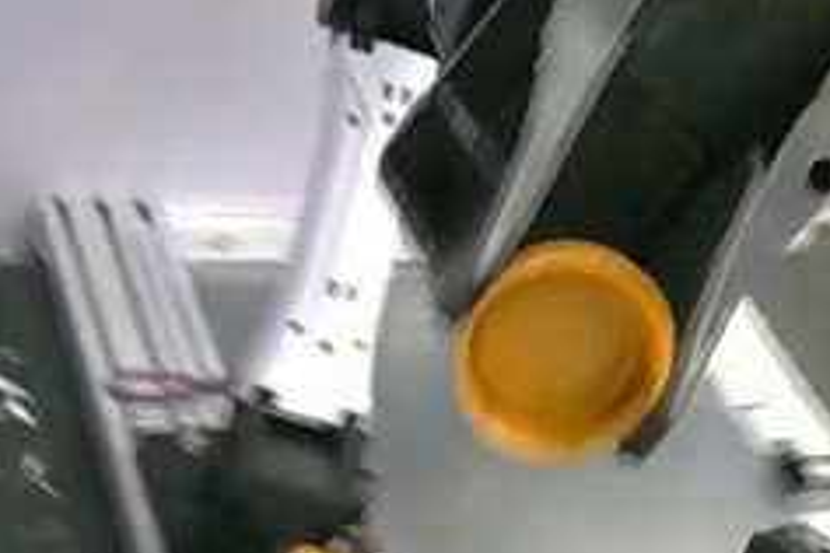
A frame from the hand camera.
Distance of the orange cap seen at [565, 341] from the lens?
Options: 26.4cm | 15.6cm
26.4cm
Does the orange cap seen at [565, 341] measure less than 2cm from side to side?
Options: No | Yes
No
